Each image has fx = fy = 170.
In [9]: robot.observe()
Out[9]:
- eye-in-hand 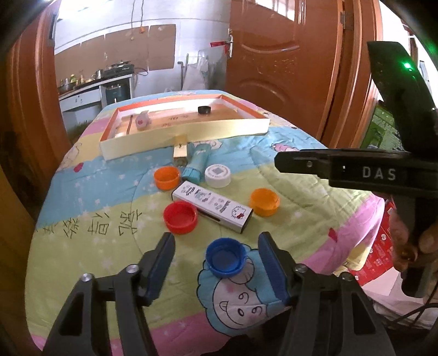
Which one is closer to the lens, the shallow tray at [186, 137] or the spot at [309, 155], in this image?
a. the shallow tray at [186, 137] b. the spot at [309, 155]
b
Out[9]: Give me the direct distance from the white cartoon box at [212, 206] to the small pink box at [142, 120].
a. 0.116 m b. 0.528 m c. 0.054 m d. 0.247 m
d
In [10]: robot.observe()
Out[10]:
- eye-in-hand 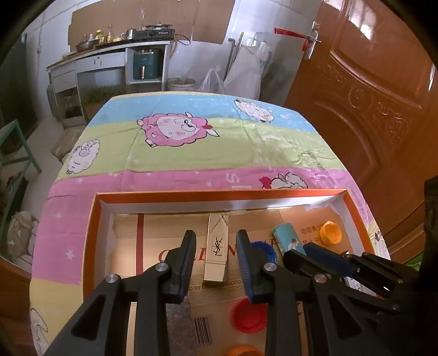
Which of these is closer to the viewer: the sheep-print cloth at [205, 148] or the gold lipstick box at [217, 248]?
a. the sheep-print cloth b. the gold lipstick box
b
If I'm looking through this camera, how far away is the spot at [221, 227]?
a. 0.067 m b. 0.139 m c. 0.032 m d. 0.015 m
b
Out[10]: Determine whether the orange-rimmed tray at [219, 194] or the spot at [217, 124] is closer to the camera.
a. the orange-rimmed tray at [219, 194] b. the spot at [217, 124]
a
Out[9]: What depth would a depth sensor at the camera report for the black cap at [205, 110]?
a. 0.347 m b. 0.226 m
a
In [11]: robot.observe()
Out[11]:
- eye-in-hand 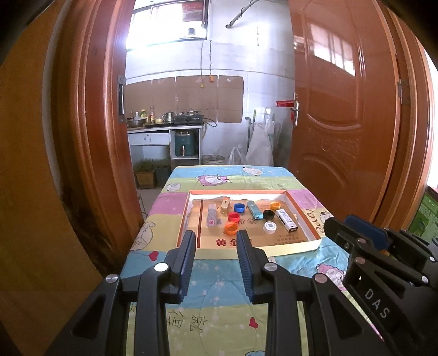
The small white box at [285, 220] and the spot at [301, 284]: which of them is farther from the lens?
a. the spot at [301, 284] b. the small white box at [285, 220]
b
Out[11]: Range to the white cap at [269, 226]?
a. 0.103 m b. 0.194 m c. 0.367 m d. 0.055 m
c
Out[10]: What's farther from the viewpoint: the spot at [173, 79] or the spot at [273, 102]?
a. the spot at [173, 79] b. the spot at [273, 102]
a
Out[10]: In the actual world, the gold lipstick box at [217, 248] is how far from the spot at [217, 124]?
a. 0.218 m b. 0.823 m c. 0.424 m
a
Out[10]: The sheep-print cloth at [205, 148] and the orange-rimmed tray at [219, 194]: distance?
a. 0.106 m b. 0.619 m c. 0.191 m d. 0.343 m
a
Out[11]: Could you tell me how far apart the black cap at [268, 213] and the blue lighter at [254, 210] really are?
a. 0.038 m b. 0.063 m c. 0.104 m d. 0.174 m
a
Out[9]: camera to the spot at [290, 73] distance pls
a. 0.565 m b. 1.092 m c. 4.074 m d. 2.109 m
a
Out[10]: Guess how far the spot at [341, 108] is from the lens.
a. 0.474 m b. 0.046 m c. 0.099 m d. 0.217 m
a
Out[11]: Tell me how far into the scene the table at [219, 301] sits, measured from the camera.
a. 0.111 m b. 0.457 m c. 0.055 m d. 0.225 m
d
